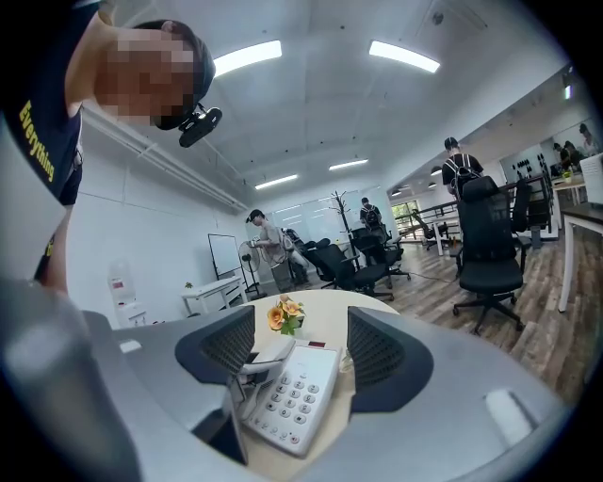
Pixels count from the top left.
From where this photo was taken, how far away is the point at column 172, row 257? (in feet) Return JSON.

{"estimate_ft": 6.4}

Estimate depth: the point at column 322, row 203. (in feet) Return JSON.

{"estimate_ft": 15.8}

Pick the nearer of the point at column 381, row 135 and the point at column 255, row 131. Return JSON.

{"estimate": "point at column 255, row 131"}

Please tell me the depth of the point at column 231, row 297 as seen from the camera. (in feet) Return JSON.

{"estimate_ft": 10.4}

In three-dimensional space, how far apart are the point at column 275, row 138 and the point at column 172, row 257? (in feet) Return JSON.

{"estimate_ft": 11.3}

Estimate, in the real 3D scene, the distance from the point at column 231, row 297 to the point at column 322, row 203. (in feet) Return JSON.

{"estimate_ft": 13.1}

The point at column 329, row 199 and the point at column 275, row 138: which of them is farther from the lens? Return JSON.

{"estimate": "point at column 329, row 199"}

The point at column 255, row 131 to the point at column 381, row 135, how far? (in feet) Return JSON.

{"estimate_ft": 12.5}

